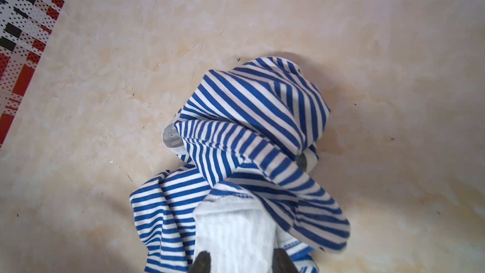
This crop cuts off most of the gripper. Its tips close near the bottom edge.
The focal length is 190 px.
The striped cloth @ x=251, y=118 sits 9 centimeters from the gripper's fingertips.
